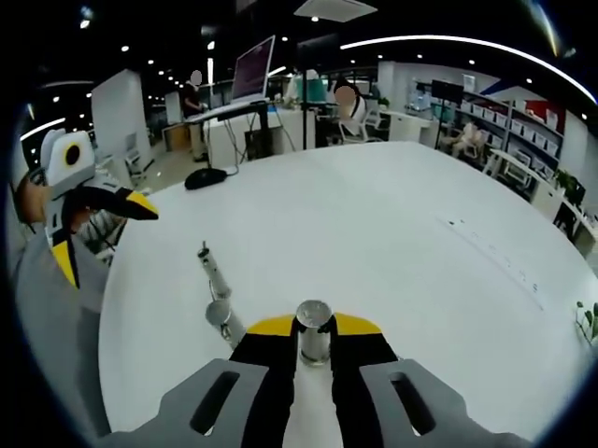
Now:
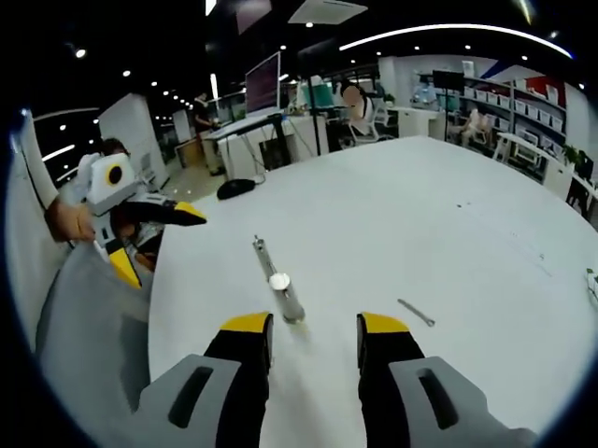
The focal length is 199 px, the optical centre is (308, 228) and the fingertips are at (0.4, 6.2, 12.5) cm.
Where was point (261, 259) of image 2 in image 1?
[206, 270]
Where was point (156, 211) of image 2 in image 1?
[109, 200]
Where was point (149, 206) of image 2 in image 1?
[103, 193]
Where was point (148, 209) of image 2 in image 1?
[101, 197]
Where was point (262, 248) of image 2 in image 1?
[206, 260]
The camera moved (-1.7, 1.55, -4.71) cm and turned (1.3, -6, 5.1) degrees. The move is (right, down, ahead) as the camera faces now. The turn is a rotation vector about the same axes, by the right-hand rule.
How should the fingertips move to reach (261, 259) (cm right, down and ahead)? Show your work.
Match in image 1: (206, 270)
Lens distortion: too large to triangulate
Estimated depth ≈ 22.8 cm
Right of the camera ≈ -5.6 cm
Down from the camera ≈ 3.8 cm
From the fingertips = (right, down, depth) − fingertips = (-5.6, 3.8, 22.8) − (0.4, 6.2, 12.5) = (-6.0, -2.4, 10.3) cm
Would closing now pinch that exact spot? no
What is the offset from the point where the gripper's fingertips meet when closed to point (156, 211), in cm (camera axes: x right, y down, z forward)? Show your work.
Match in image 1: (109, 200)
Lens distortion: too large to triangulate
Estimated depth ≈ 20.4 cm
Right of the camera ≈ -20.0 cm
Down from the camera ≈ -2.2 cm
From the fingertips = (right, down, depth) − fingertips = (-20.0, -2.2, 20.4) − (0.4, 6.2, 12.5) = (-20.4, -8.4, 7.9) cm
Would closing now pinch that exact spot? no
